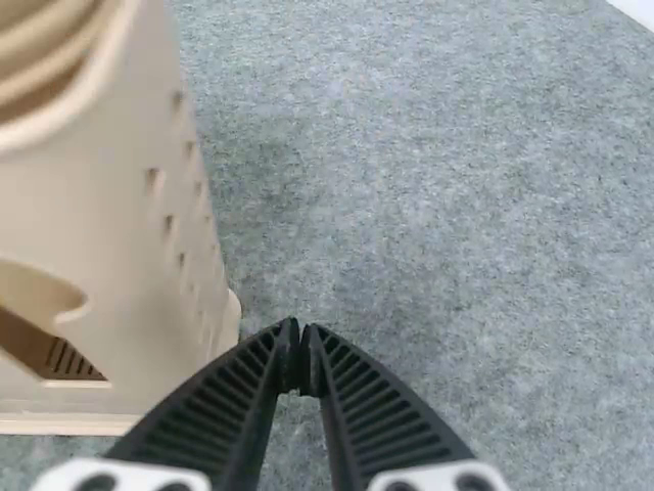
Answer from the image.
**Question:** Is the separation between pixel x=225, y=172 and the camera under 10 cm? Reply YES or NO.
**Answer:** NO

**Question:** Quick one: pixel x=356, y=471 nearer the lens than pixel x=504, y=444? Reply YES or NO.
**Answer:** YES

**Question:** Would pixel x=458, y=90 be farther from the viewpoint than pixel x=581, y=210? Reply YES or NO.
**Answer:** YES

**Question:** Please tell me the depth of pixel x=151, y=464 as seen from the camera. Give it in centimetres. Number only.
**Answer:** 7.6

